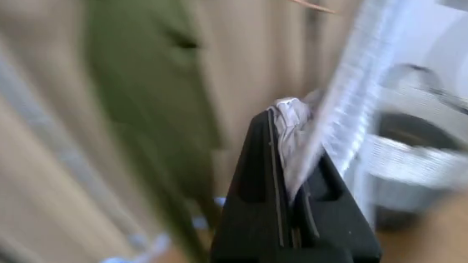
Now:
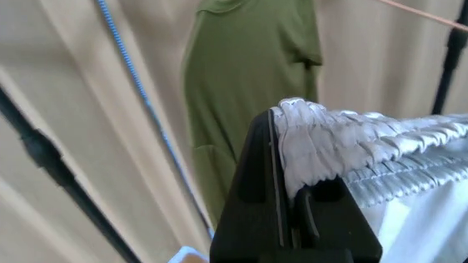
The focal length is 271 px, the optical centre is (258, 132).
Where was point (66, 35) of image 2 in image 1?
out of view
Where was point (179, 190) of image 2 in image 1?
[85, 197]
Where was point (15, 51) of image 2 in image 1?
out of view
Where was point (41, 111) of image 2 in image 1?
out of view
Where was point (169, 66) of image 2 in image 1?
[42, 65]
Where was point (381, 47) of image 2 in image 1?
[260, 27]
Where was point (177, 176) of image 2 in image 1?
[80, 183]
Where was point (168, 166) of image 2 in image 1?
[66, 174]
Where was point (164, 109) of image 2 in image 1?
[46, 112]
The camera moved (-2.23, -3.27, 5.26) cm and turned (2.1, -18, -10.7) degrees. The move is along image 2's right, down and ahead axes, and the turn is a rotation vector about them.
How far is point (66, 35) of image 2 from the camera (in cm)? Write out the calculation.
Match in image 1: out of view, so can't triangulate
Estimated depth ≈ 57.8 cm
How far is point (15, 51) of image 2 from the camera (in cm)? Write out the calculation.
Match in image 1: out of view, so can't triangulate
Estimated depth ≈ 53.6 cm
